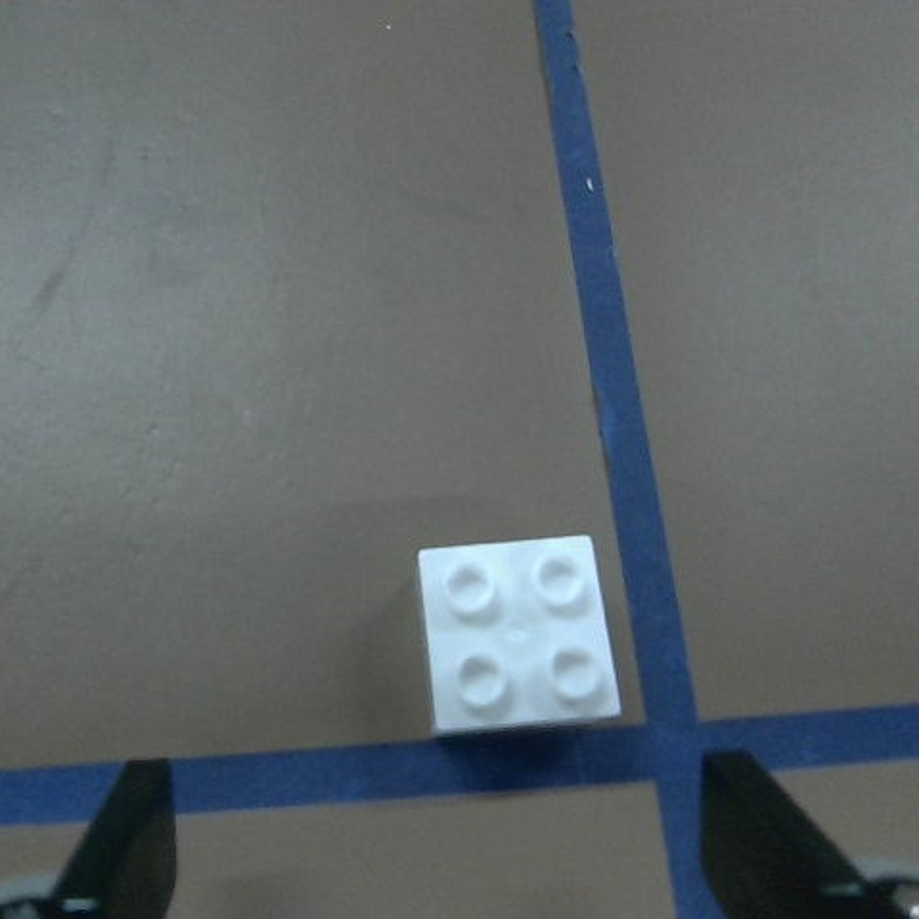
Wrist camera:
Along the viewing direction, how far away is the block in centimetres? Use a full sentence. Answer: The photo places the block at a depth of 15.8 centimeters.
Is the breadth of the block smaller than 1 centimeter? Answer yes or no. Answer: no
